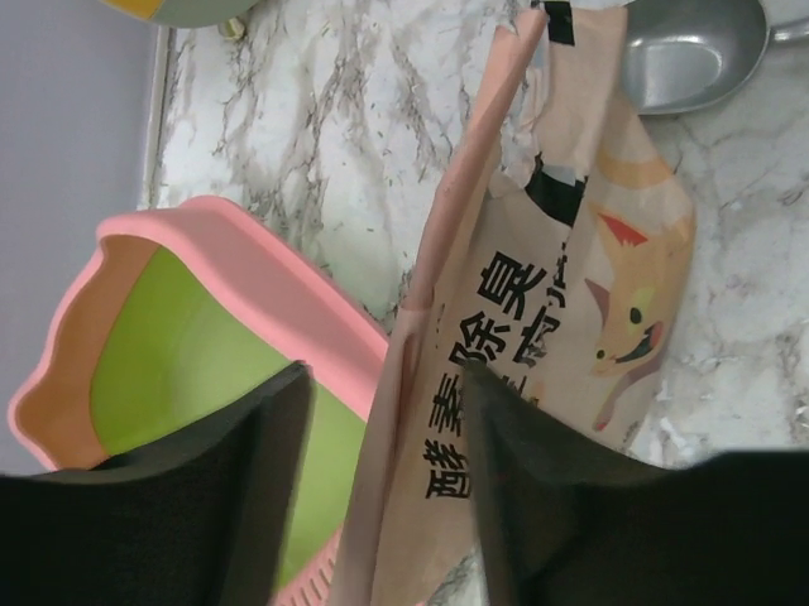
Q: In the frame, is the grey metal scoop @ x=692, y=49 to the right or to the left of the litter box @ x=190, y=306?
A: right
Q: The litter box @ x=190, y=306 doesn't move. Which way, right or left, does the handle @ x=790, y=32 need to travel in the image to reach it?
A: left
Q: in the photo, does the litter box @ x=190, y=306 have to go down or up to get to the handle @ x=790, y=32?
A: up
